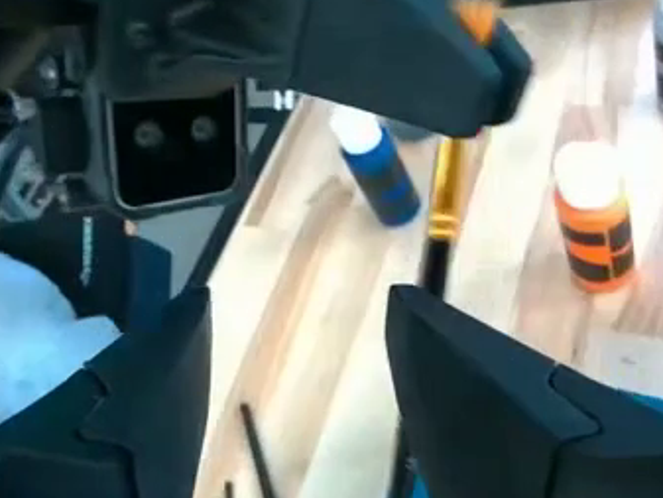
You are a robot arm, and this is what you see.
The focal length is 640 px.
Question: Going by depth from the camera, is pixel 640,428 the nearer one relative to pixel 359,264?
Answer: yes

Question: please estimate depth for pixel 250,455
Tell me briefly.
Answer: Around 41.0 centimeters.

Question: At what distance from the camera does pixel 52,321 appear? Answer in a sentence.
Answer: It's about 78.1 centimeters away.

Question: For pixel 404,270 and pixel 441,359, whose distance to the camera is larger? Tell me briefly.
Answer: Pixel 404,270.

Question: In this picture, how far from the camera is pixel 113,247? Tell me briefly.
Answer: Looks like 99.1 centimeters.

Question: What's the spatial distance between pixel 113,247 and pixel 359,264? Tell me briefly.
Answer: About 64.6 centimeters, straight-line.

Question: If I drew a straight line from pixel 404,270 to pixel 441,359, how long would it be? Tell me briefly.
Answer: Looks like 35.8 centimeters.

